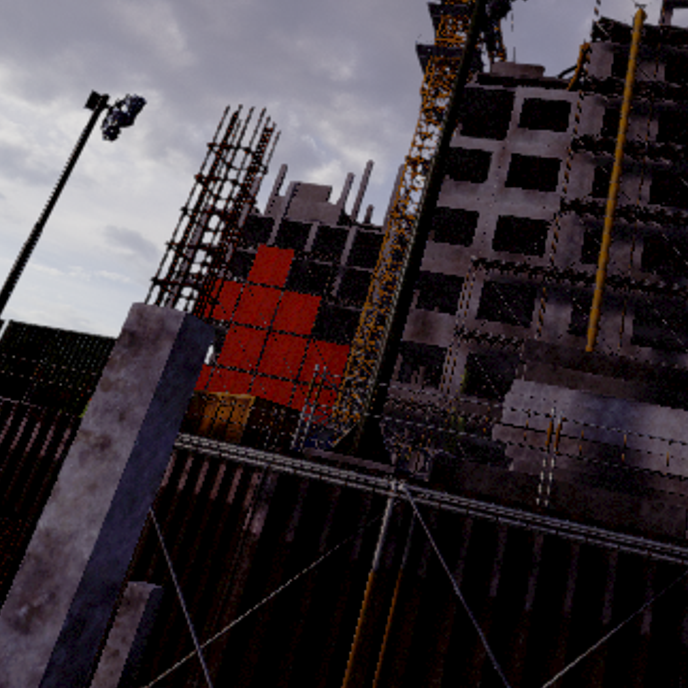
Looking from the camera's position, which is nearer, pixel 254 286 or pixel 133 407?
pixel 133 407

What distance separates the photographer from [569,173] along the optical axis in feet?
118

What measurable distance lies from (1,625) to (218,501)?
529 inches

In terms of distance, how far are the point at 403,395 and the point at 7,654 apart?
2962cm

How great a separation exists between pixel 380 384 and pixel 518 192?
93.5 ft

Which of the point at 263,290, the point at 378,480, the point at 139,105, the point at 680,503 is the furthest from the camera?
the point at 263,290

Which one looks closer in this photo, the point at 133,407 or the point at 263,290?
the point at 133,407

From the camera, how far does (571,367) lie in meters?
13.9

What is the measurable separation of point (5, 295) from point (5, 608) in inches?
813

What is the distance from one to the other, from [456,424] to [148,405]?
92.4 ft

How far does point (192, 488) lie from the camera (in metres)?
20.4

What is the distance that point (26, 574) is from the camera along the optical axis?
6.71m

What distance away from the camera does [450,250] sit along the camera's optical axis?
36.9m

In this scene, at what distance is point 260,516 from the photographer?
35.8 ft

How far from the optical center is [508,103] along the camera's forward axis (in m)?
40.0

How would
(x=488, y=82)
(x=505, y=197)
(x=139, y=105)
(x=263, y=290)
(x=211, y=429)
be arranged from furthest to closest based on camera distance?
(x=263, y=290) > (x=488, y=82) > (x=505, y=197) > (x=139, y=105) > (x=211, y=429)

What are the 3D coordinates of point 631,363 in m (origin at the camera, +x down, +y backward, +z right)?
(0.39, -13.64, 6.03)

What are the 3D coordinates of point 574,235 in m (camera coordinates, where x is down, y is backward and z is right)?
(-5.90, -34.90, 12.50)

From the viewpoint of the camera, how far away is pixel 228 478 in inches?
792

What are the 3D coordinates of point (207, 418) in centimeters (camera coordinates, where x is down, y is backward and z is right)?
(208, -2295, -398)

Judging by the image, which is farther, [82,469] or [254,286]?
[254,286]

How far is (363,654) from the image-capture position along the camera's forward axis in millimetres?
9929

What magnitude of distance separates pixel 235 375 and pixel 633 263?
39384 millimetres
